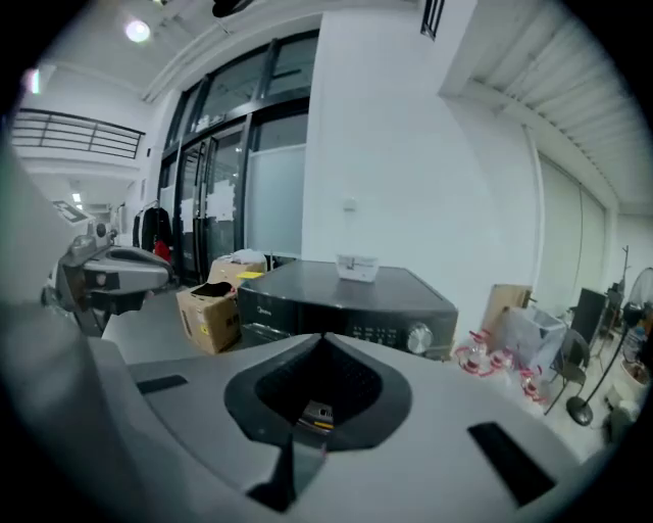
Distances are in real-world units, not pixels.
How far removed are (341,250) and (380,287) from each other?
78.7 centimetres

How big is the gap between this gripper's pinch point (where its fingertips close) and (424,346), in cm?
32.0

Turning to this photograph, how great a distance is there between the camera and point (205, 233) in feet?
6.397

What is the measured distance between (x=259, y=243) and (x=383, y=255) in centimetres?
140.7

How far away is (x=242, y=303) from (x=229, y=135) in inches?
99.49

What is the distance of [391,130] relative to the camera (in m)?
0.966

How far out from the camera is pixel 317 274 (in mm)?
590

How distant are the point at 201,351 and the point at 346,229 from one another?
62.71 inches

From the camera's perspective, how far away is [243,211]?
171.7 centimetres

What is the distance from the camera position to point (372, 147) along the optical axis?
102.9cm

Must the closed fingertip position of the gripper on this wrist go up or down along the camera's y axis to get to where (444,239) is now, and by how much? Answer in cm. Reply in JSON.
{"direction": "up", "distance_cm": 20.4}

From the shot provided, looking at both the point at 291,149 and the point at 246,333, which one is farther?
the point at 291,149

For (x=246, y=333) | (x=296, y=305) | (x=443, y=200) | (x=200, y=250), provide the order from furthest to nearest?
(x=200, y=250)
(x=443, y=200)
(x=246, y=333)
(x=296, y=305)

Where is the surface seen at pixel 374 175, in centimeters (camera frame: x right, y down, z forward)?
(37.4, -64.3, 106.8)

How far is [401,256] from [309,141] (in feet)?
3.991

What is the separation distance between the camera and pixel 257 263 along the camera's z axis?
145.9 centimetres

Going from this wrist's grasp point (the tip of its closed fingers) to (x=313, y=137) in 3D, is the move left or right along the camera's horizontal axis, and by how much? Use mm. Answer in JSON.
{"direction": "left", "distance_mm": 98}

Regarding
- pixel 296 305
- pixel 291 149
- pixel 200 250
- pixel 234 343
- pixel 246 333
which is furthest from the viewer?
pixel 200 250

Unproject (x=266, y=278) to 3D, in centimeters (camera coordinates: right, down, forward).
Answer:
(-20.4, 6.7, 50.8)

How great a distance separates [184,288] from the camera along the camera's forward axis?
7.053 feet

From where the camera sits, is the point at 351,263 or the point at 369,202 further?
the point at 369,202

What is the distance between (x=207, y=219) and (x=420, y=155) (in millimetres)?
2662

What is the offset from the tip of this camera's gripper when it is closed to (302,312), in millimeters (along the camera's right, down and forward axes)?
(-49, 73, 244)

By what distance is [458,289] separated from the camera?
1.036 meters

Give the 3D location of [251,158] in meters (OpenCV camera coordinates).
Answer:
(-0.941, -1.263, 1.630)

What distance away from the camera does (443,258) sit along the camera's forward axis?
3.417ft

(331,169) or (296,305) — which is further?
(331,169)
